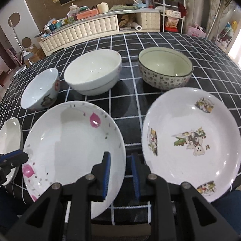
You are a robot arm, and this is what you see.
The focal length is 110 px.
Question: Tell me how much more distant the spot at (71,115) is than the cartoon plate at (192,142). (Unit: centimeters) Reply in plain English.
Answer: From the viewpoint, the spot at (71,115) is farther than the cartoon plate at (192,142) by approximately 3.2 cm.

Question: How far is the spot at (86,184) from me, looking through this camera, in centimeters? Reply in plain English.
Answer: The photo places the spot at (86,184) at a depth of 6.6 cm.

Question: Find the distance between the spot at (84,131) and the camera. (Unit: centimeters) Reply in plain English.
Answer: The spot at (84,131) appears at a camera distance of 17.7 cm.

Question: What's the camera's distance to the spot at (60,158), in centimeters? Reply in plain English.
Answer: The z-distance from the camera to the spot at (60,158) is 16.4 cm.

Question: Give the depth of the spot at (159,165) relative to the camera. (Unit: centimeters) Reply in plain English.
Answer: In camera coordinates, the spot at (159,165) has a depth of 13.2 cm.

